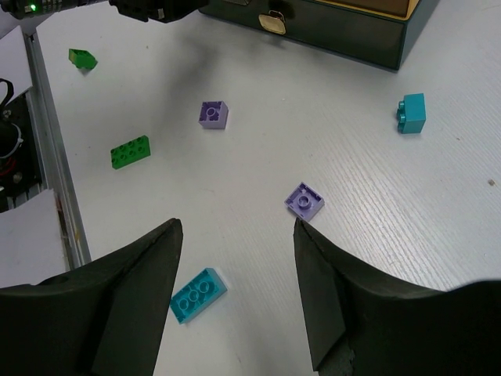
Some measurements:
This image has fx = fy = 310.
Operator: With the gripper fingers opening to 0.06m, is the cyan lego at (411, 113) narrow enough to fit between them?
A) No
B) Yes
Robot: B
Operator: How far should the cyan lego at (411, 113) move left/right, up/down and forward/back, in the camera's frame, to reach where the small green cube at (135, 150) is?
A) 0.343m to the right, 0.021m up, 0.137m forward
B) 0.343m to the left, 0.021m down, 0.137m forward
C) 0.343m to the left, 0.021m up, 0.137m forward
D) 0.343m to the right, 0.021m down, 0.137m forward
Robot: B
